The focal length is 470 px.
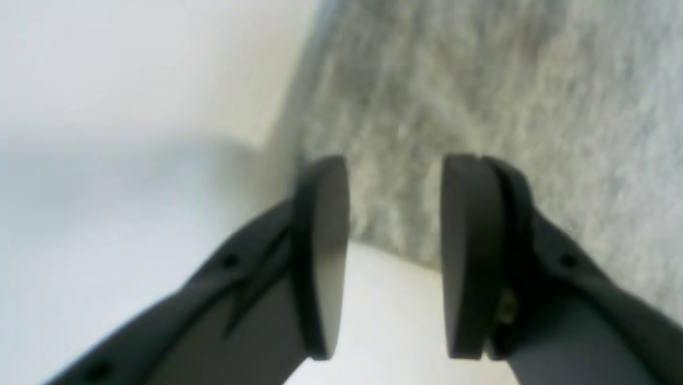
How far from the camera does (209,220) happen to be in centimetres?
13.8

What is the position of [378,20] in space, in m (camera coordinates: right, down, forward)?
(0.012, -0.052, 0.147)

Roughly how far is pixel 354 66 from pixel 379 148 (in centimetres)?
2.5

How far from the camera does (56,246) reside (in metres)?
0.132

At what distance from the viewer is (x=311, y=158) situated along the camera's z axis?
0.140m

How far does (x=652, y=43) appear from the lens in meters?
0.169

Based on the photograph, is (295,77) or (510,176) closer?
(510,176)

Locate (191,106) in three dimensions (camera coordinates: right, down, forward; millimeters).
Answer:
(-40, -23, 138)

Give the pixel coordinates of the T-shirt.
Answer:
(626, 71)

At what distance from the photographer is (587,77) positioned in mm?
162

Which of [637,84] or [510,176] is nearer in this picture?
[510,176]

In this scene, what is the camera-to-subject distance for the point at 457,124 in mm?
150

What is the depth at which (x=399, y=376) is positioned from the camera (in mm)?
144

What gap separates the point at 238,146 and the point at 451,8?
0.264ft

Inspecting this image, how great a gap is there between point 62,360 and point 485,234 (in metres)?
0.114

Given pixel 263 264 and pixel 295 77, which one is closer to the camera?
pixel 263 264

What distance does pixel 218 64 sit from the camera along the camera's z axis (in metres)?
0.140

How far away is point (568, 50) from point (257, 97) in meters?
0.108
